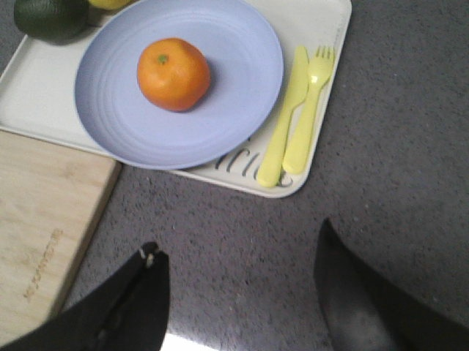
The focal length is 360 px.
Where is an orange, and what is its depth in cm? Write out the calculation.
Position in the image: (173, 72)
Edge pixels: (137, 74), (209, 74)
Span in the image = 209 − 137 = 72 px
Physical span ≈ 7.1 cm
Depth = focal length × physical span ÷ span in the image = 360 × 7.1 ÷ 72 = 35.5 cm
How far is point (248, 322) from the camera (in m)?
0.318
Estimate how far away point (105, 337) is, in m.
0.068
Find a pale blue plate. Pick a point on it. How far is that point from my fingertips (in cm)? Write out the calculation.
Where the fingertips would meet: at (241, 265), depth ≈ 11.7 cm
Pale blue plate: at (145, 135), depth ≈ 39.2 cm
Ahead = object depth − fingertip depth = 39.2 − 11.7 = 27.5 cm
Right of the fingertips ≈ -9.7 cm
Down from the fingertips ≈ -6.6 cm
Straight-line distance = √(ahead² + right² + down²) = √(27.5² + (-9.7)² + (-6.6)²) = 29.9 cm
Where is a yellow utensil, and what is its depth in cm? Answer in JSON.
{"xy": [269, 171], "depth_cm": 35.4}
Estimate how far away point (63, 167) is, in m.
0.378
